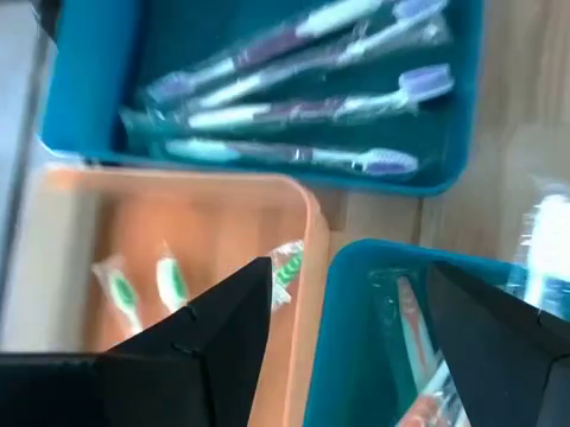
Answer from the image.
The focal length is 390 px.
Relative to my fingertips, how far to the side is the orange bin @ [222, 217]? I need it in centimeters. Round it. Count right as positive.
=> -7
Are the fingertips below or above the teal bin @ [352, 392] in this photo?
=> Above
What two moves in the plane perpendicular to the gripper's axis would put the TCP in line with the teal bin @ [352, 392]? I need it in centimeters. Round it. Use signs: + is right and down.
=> (1, 11)
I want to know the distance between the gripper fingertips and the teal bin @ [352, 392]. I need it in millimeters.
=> 127
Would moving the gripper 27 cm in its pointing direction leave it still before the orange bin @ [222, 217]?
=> No
